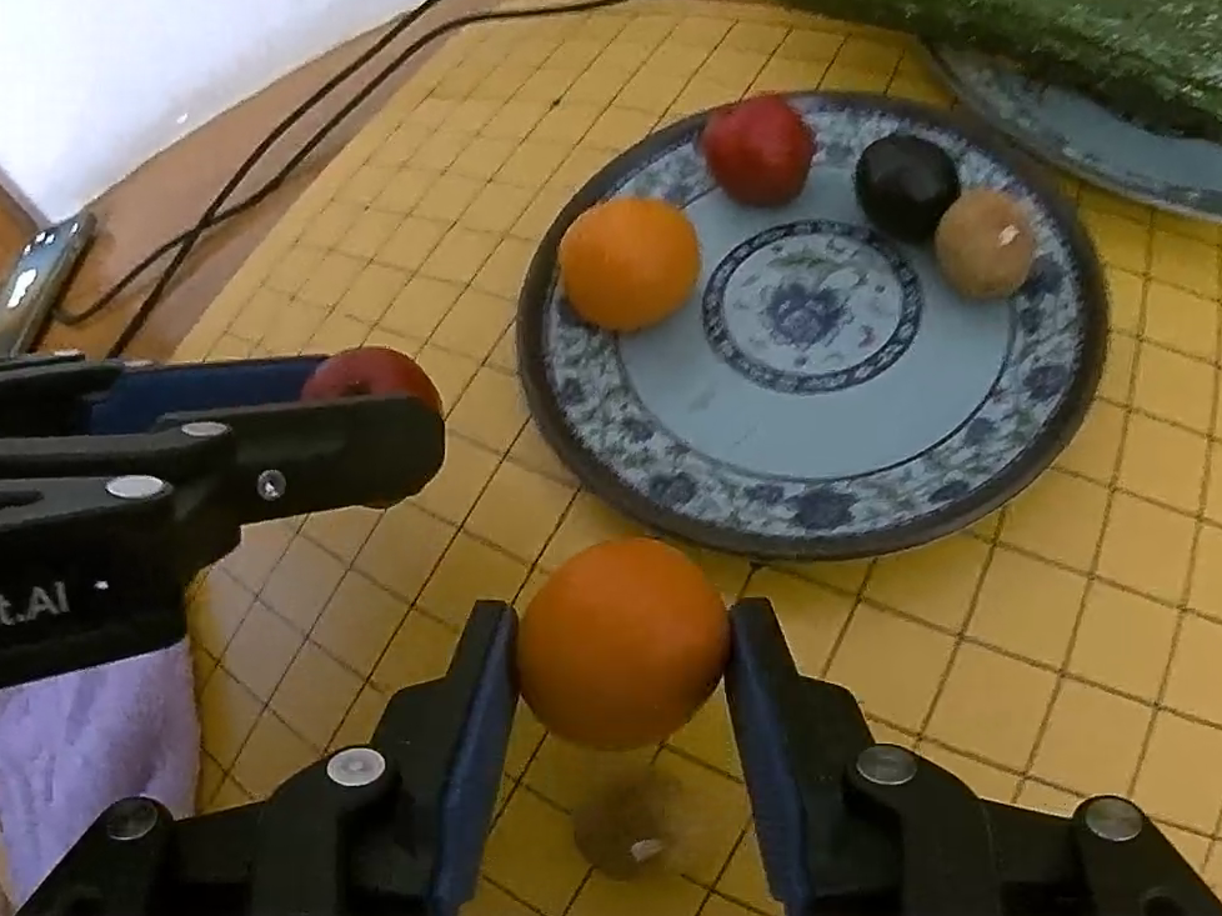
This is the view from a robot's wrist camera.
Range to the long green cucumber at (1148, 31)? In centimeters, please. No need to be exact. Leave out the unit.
15
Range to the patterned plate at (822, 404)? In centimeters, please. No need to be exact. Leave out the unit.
17
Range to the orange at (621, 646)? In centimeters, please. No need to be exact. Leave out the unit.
10
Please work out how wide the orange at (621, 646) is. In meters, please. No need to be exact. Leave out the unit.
0.03
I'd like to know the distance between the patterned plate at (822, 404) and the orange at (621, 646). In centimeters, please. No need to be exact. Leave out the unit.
9
